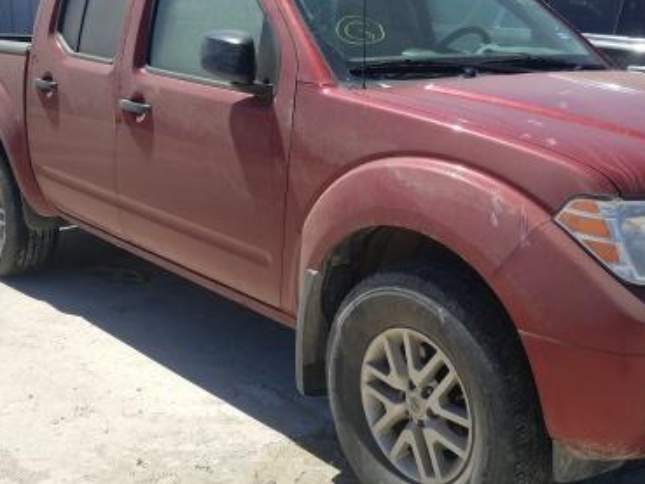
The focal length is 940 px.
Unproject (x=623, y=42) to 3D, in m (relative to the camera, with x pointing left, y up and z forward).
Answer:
(-1.88, 1.25, 5.72)

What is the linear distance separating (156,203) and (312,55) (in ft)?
3.60

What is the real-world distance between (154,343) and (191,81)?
55.4 inches

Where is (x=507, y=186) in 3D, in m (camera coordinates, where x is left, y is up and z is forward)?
(-0.50, 0.15, 2.50)

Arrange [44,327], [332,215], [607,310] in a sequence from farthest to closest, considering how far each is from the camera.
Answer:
[44,327] → [332,215] → [607,310]

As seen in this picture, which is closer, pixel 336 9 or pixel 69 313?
pixel 336 9

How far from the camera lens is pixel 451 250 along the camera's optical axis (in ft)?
8.72

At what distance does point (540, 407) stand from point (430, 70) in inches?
53.1

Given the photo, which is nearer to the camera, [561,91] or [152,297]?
[561,91]

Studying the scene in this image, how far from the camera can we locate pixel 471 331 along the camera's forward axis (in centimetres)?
257

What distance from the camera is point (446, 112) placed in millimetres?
2794

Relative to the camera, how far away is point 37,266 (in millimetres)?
5531

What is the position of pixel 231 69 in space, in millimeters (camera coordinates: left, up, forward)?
(309, 592, 3253)

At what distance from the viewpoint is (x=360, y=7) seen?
3519mm

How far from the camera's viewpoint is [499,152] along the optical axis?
254cm

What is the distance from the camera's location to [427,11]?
370cm

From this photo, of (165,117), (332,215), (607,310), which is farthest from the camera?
(165,117)

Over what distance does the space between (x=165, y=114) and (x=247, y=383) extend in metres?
1.19

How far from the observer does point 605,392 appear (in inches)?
91.1

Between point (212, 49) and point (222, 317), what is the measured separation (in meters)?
1.96

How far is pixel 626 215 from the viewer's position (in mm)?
2333

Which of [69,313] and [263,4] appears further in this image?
[69,313]

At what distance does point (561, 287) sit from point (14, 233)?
3747mm
